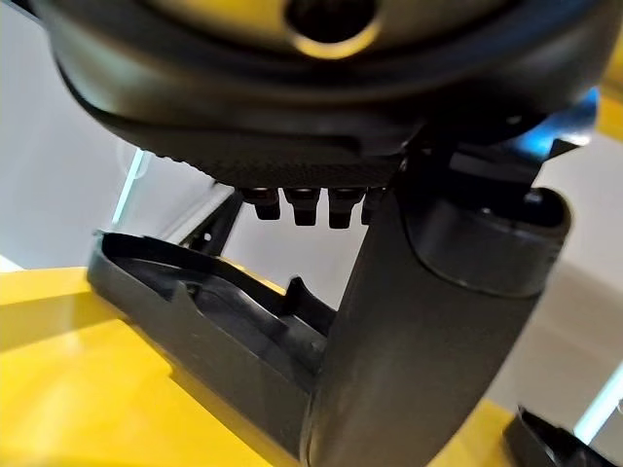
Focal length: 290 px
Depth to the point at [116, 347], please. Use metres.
I'd say 0.163 m.

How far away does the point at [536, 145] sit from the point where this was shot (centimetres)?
It's roughly 5.2 cm from the lens.

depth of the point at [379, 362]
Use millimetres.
The depth is 72 mm.

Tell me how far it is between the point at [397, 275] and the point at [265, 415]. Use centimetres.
The distance is about 12.1 cm.

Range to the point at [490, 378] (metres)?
It's about 0.067 m away.

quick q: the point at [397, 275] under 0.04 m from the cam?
no

